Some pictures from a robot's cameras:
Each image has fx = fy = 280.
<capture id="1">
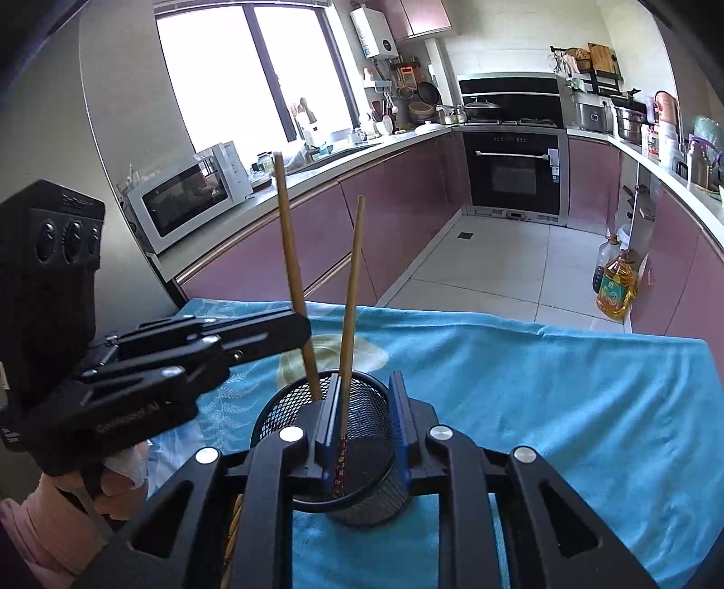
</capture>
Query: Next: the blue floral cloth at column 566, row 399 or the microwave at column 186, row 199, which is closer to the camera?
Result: The blue floral cloth.
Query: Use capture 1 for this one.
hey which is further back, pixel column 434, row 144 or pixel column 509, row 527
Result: Pixel column 434, row 144.
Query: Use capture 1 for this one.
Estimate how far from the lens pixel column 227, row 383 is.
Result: 32.6 cm.
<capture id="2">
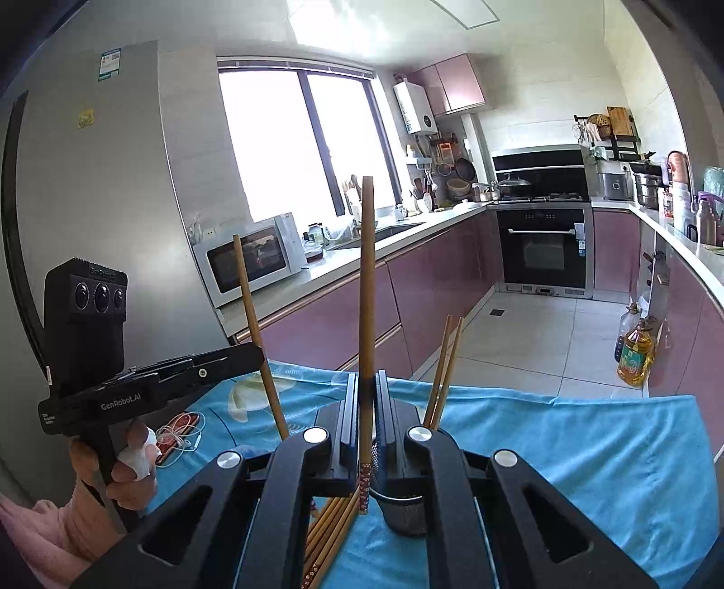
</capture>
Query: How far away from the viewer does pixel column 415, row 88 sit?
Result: 193.0 cm.
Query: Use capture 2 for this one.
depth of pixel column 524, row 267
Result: 206.8 cm.
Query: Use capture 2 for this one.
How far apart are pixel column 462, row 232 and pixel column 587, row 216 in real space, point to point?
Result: 103.5 cm.
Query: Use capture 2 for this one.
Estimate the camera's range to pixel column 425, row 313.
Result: 151.3 cm.
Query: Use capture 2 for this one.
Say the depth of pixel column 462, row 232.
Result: 178.9 cm.
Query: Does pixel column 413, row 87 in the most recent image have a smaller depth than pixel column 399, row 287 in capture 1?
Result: No.
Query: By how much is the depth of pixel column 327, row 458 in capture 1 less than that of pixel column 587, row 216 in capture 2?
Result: 139.5 cm.
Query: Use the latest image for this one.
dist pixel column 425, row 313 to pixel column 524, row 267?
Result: 123.8 cm.
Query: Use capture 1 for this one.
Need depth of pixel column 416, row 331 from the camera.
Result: 30.8 cm.
